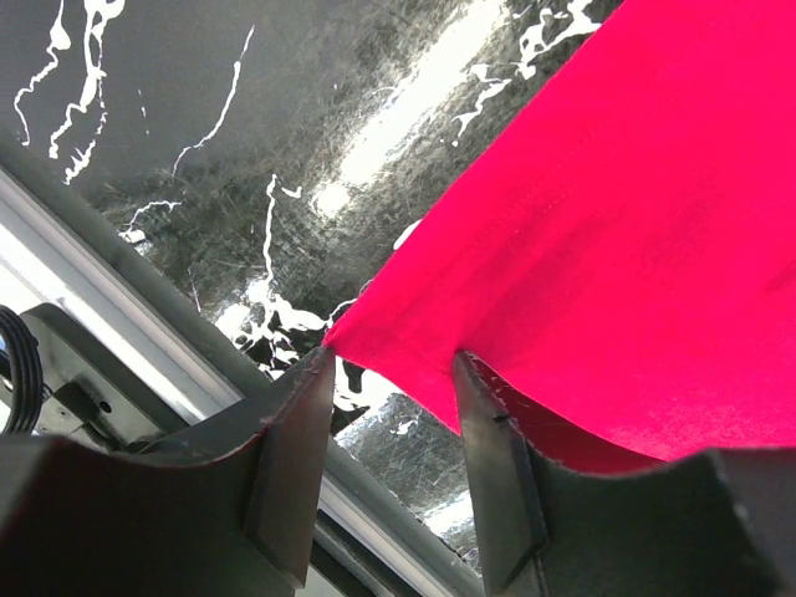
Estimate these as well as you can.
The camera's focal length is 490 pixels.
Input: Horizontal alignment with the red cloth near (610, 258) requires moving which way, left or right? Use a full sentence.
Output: Horizontally, the red cloth is offset from the gripper to the right.
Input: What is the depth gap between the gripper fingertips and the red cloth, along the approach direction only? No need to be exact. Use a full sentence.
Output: Only counting the approach direction, the red cloth is forward of the fingertip plane by 5 millimetres.
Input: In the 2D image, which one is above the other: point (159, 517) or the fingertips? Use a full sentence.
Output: In the 2D image, the fingertips are above point (159, 517).
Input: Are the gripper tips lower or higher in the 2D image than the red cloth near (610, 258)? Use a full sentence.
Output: The gripper tips are lower in the 2D image.
